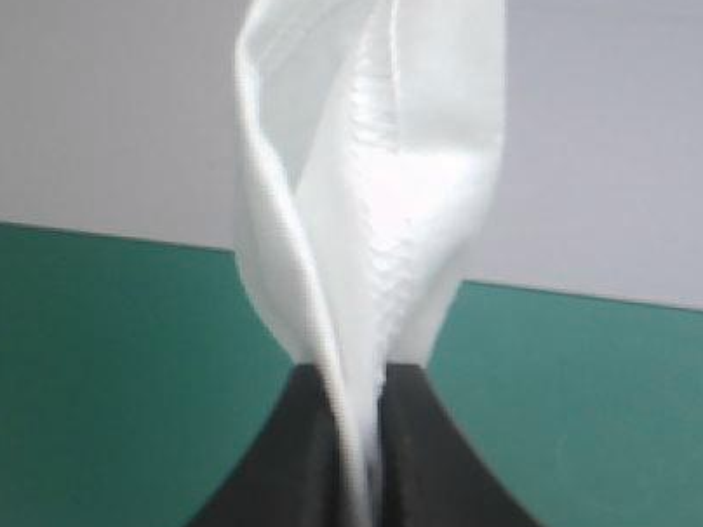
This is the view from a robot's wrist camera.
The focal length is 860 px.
Pixel 221,383 lies at roughly 57.1 cm from the camera.
The estimated distance from pixel 583,357 to pixel 143,369 is 29.5 cm.
Pixel 242,373 appears at a camera distance of 57.6 cm.
The distance between the lens and pixel 684,430 is 55.3 cm.
The camera depth at pixel 583,357 is 58.9 cm.
